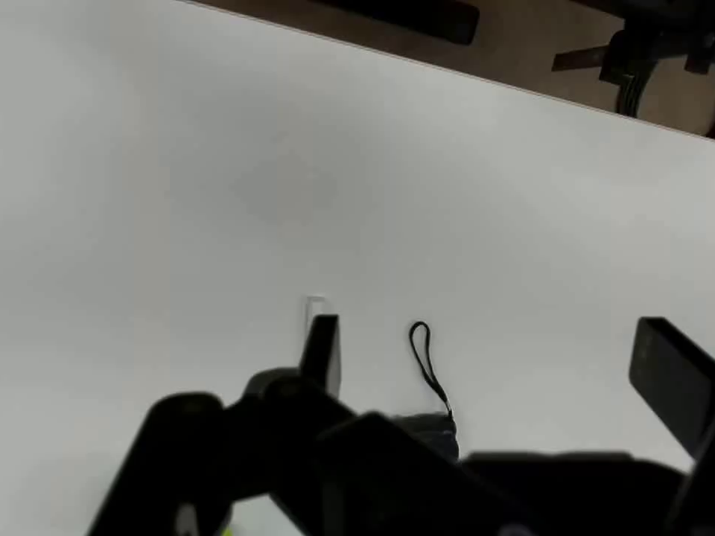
dist pixel (443, 276) to pixel (417, 92)? Use centimetres. Answer in JSON.
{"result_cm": 16.1}
I need to know which of pixel (587, 286) and pixel (38, 163) is farther from the camera. Answer in JSON.
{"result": "pixel (587, 286)"}
What's the 3D distance pixel (121, 365) to pixel (302, 166)? Use centimetres. Answer in JSON.
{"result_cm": 23.6}
distance from camera to pixel (121, 365)? Use centimetres. Answer in JSON.
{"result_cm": 48.9}
Determine whether pixel (443, 276) is located at a distance greater than 20 cm from the camera. Answer in JSON.
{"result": true}
